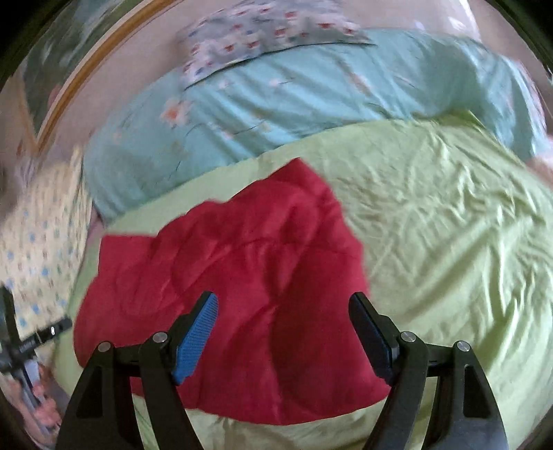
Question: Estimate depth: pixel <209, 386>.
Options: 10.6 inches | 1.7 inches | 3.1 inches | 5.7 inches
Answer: 5.7 inches

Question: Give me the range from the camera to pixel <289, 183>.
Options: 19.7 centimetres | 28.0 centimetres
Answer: 28.0 centimetres

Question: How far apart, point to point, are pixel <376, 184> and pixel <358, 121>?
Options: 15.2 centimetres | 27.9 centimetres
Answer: 27.9 centimetres

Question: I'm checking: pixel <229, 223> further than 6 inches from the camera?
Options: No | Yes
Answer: Yes

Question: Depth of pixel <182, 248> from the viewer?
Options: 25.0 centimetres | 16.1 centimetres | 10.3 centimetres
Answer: 25.0 centimetres

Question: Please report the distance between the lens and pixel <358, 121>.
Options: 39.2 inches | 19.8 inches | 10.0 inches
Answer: 19.8 inches

